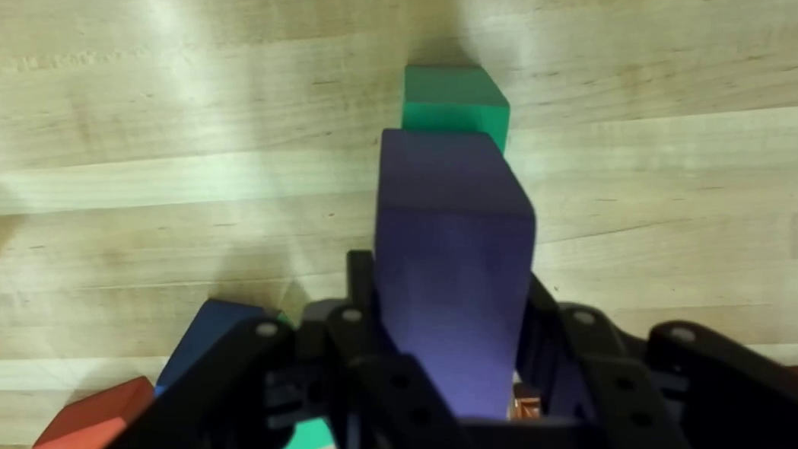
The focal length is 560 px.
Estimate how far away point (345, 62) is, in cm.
26.5
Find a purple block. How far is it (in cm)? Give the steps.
Position in the image: (454, 219)
Edges: (375, 269), (529, 278)
Apparent span = sqrt((529 - 375)^2 + (278 - 269)^2) = 154 px
Physical span ≈ 3.7 cm
Distance = focal length * physical span / apparent span = 560 * 3.7 / 154 = 13.5 cm
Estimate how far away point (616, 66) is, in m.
0.251
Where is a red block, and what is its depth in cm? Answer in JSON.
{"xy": [89, 423], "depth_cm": 34.4}
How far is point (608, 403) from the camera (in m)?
0.090
